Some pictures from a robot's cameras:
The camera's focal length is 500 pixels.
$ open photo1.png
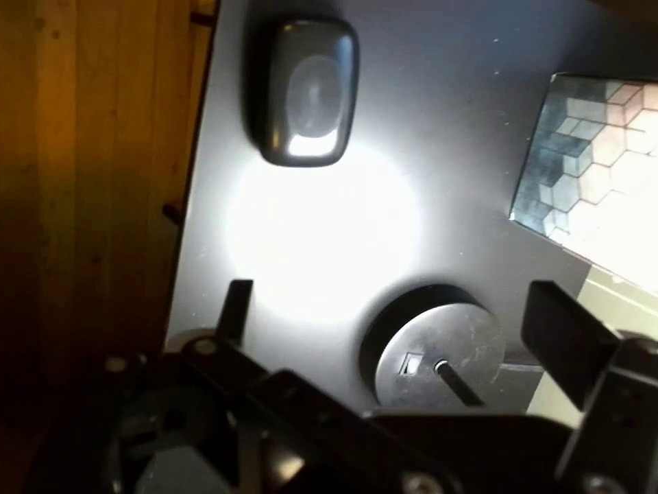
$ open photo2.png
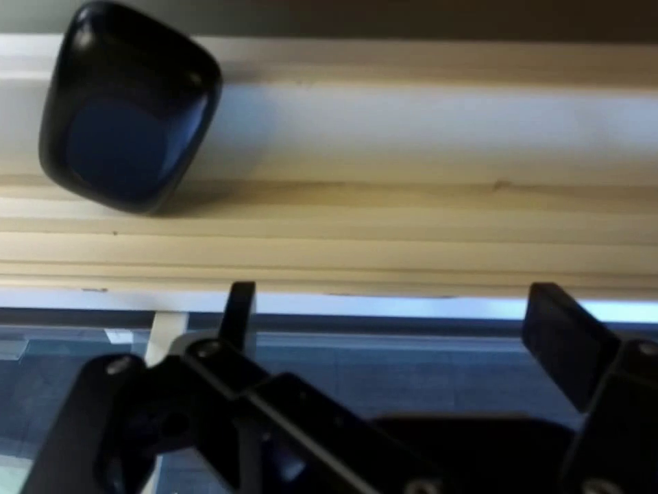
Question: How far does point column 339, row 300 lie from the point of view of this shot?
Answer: Approx. 259mm

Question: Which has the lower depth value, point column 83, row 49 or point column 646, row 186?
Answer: Point column 83, row 49

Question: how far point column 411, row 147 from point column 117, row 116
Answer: Approx. 140mm

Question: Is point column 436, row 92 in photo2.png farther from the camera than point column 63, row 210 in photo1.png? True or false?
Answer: False

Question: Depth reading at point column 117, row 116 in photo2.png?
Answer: Approx. 201mm

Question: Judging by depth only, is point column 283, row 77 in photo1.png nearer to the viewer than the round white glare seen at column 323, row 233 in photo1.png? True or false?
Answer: True

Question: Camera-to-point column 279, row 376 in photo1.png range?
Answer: Approx. 97mm

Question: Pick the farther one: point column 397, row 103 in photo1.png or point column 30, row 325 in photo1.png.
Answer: Point column 30, row 325 in photo1.png

